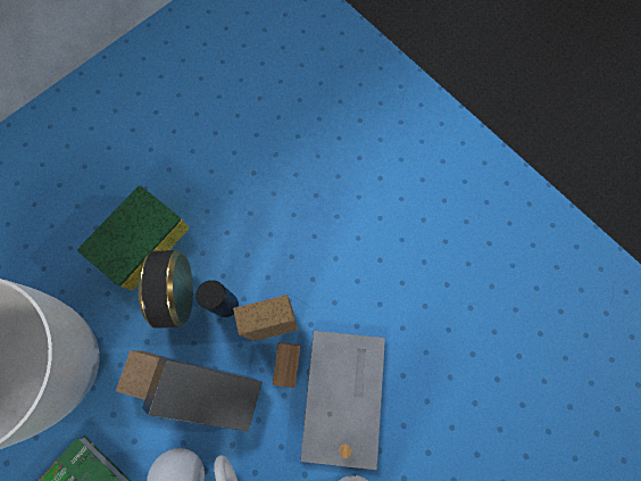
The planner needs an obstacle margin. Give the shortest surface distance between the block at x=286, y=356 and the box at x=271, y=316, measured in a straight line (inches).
0.4
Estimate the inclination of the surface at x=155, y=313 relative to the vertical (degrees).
44
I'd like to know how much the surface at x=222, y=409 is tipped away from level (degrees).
33
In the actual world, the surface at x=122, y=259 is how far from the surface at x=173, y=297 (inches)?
3.8
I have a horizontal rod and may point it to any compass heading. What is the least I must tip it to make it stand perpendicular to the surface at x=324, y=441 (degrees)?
90
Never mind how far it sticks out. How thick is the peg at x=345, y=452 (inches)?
0.5
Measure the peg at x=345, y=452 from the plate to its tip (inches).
0.4
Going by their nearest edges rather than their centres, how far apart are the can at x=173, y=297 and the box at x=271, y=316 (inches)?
2.7
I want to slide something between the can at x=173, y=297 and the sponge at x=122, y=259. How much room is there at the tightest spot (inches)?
0.3
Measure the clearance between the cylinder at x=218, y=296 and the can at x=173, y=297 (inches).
0.9
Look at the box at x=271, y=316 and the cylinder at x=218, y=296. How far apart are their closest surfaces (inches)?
0.8
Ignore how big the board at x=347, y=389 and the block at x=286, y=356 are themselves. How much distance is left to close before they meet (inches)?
0.5
